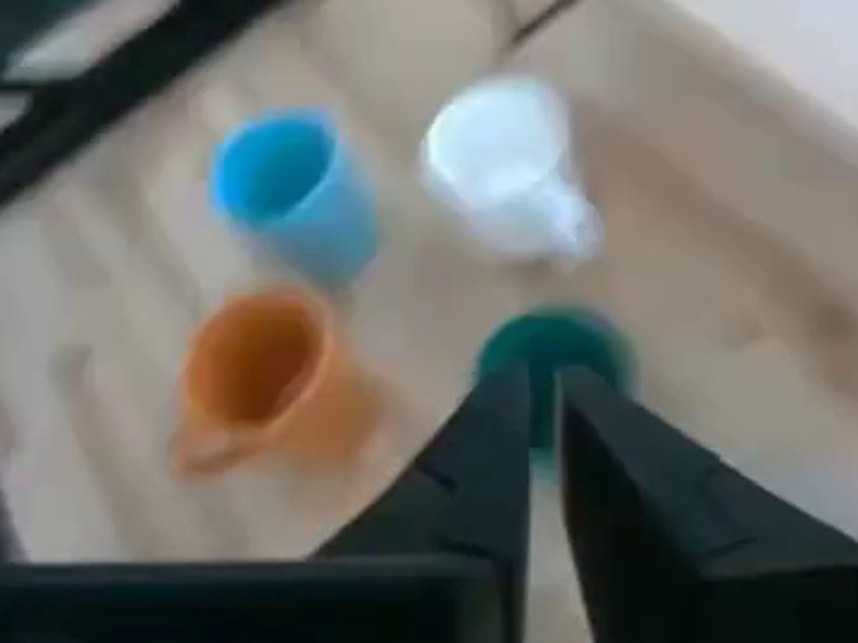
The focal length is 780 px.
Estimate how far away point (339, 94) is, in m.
0.63
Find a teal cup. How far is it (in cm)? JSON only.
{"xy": [556, 339], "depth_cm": 38.8}
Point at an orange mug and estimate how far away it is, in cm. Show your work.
Position in the image: (313, 389)
Edge pixels: (183, 387), (361, 371)
Size in the image = sqrt((361 - 183)^2 + (387 - 371)^2) = 179 px
Physical size ≈ 10.0 cm
Depth = focal length * physical size / size in the image = 780 * 10.0 / 179 = 43.6 cm
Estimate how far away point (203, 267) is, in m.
0.57
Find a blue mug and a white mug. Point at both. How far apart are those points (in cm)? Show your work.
Blue mug: at (287, 182), depth ≈ 53.6 cm
White mug: at (499, 163), depth ≈ 48.2 cm
Difference across the image ≈ 14.6 cm
Depth difference = 53.6 - 48.2 = 5.4 cm
Total distance = sqrt(difference across the image^2 + depth difference^2) = sqrt(14.6^2 + 5.4^2) = 15.6 cm
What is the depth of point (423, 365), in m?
0.49
